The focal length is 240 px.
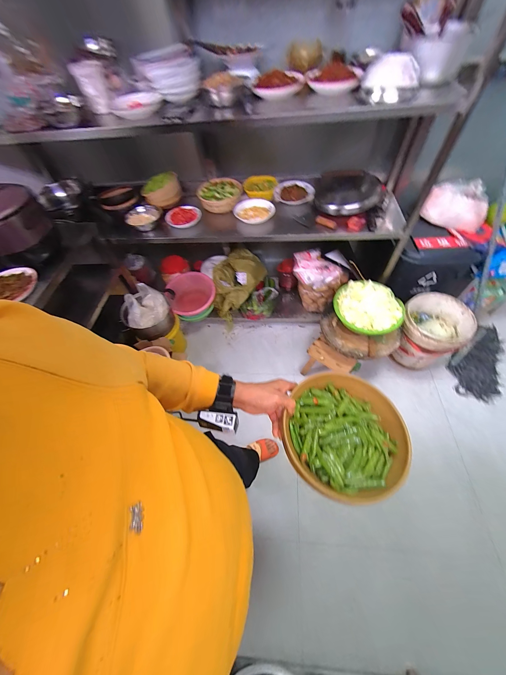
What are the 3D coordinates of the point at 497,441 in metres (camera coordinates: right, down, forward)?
(1.279, 0.541, 1.276)

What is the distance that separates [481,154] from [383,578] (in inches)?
75.45

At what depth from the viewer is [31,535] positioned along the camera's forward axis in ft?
0.434

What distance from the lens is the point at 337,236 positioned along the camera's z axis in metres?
1.121

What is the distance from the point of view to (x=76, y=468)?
0.160 m

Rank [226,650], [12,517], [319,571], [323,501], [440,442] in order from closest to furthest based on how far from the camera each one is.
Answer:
[12,517], [226,650], [319,571], [323,501], [440,442]

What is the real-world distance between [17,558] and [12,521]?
18 mm

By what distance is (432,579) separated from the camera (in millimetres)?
1019

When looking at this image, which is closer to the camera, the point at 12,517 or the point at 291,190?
the point at 12,517

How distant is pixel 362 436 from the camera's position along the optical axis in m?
0.447

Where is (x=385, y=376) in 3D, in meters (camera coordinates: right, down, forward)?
(0.802, 0.239, 1.476)

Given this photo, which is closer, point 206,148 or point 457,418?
point 206,148

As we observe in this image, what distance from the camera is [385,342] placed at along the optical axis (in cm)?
121.9

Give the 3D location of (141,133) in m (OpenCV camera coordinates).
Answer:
(-0.383, -0.703, 0.841)

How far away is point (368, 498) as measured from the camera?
1.316ft

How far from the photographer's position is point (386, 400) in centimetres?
48.2

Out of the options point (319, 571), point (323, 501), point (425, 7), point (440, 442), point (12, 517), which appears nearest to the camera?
point (12, 517)

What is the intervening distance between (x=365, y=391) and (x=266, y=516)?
104.3cm

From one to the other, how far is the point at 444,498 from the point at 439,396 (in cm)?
51.4

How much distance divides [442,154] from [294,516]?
1587mm

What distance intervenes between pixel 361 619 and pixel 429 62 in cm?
195.9

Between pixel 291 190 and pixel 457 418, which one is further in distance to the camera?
pixel 457 418

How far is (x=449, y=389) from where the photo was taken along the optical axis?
1.396 meters
